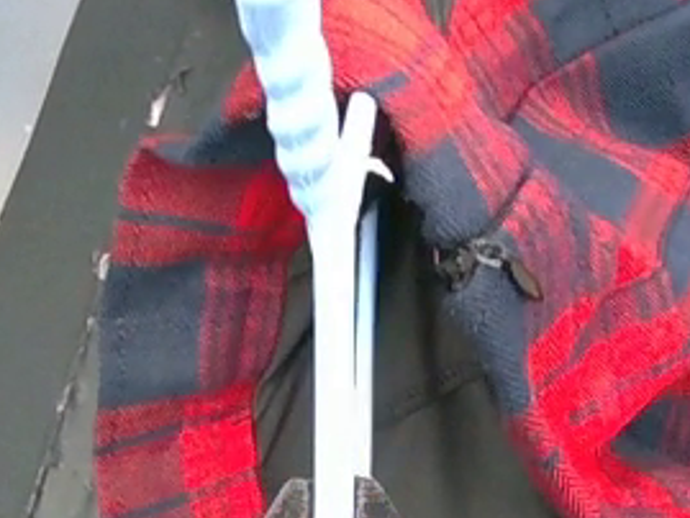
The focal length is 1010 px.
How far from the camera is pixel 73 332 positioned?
40.8 centimetres

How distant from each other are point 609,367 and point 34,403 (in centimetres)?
25.3

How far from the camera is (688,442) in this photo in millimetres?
283

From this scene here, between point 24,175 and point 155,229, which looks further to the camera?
point 24,175

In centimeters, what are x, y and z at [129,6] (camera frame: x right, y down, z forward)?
(-10.1, -11.7, 48.6)

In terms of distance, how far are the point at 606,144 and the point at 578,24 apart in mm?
33

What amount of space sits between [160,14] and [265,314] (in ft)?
0.881

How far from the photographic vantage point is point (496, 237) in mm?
177

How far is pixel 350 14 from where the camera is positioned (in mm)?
178

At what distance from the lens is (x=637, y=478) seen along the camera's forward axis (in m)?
0.262

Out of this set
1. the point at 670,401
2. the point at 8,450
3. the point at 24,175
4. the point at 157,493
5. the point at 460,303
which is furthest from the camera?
the point at 24,175

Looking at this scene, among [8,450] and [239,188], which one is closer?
[239,188]

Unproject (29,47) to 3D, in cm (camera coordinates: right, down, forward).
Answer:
(-14.8, -9.8, 48.4)

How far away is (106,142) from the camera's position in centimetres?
45.1

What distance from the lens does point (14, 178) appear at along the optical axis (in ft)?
1.471

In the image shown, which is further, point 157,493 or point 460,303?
point 157,493

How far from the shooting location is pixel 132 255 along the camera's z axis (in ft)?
0.777

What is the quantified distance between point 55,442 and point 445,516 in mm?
183

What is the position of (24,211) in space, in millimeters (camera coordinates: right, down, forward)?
(-138, -20, 440)

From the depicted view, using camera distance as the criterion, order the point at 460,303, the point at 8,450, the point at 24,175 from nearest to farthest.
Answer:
1. the point at 460,303
2. the point at 8,450
3. the point at 24,175

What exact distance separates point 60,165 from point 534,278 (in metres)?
0.311

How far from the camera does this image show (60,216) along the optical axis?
436mm

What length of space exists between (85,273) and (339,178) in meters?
0.312
